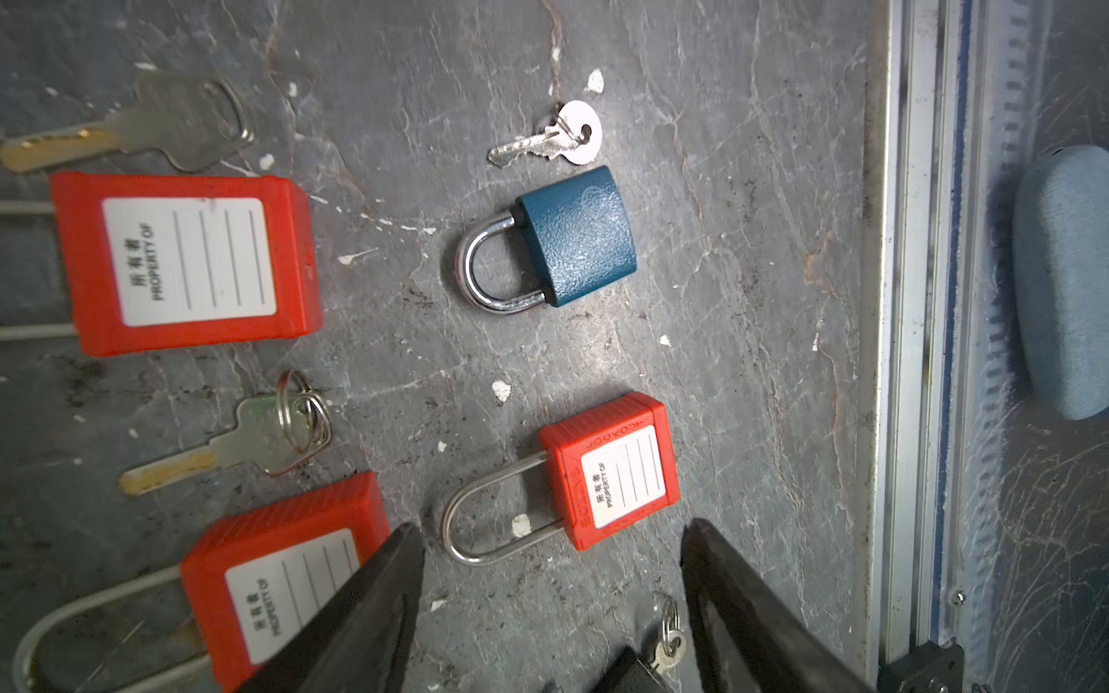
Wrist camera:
### To drag the key seen at (179, 119) away from the red padlock seen at (606, 453), should I pull it rightward in the picture? Return JSON.
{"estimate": "no"}

### If a detector's box for the key seen at (179, 119) landed squarely on the red padlock seen at (606, 453), is the box displaced to the left or right of where it belongs? Return JSON.
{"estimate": "right"}

